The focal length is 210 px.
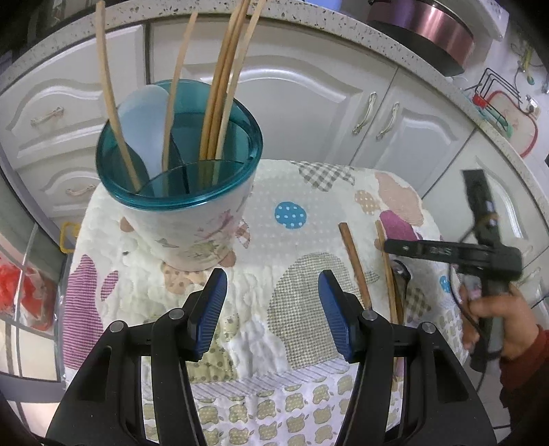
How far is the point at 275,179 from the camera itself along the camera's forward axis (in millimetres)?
291

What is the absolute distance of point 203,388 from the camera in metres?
0.132

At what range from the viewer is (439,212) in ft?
2.026

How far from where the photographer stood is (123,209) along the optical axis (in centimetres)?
10.6

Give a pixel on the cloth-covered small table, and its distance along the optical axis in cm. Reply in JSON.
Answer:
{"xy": [302, 192], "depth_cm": 28.9}

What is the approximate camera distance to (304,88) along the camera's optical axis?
31.0 centimetres

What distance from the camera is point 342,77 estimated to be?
294 mm

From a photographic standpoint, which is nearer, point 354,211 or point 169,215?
point 169,215

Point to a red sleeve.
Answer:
[529,365]

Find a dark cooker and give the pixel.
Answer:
[432, 38]

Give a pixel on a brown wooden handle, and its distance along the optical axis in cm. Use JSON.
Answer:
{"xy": [355, 267], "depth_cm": 23.4}

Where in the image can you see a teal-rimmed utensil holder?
[178,192]

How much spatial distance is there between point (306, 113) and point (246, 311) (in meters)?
0.346

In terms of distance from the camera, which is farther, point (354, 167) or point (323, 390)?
point (354, 167)

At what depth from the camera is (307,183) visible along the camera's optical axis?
0.300 meters

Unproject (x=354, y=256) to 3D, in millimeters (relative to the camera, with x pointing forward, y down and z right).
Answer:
(243, 39, 102)

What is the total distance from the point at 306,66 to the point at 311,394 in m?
0.435

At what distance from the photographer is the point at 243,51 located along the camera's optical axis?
0.406 feet

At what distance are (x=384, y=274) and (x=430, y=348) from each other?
8.08 inches

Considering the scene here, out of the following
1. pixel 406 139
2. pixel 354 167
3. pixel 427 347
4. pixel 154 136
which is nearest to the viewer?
pixel 427 347

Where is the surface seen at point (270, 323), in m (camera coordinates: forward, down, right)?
(0.181, 0.092, -0.001)

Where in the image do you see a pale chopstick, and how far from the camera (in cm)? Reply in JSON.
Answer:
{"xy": [387, 270], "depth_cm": 24.1}

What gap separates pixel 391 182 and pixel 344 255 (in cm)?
22.3
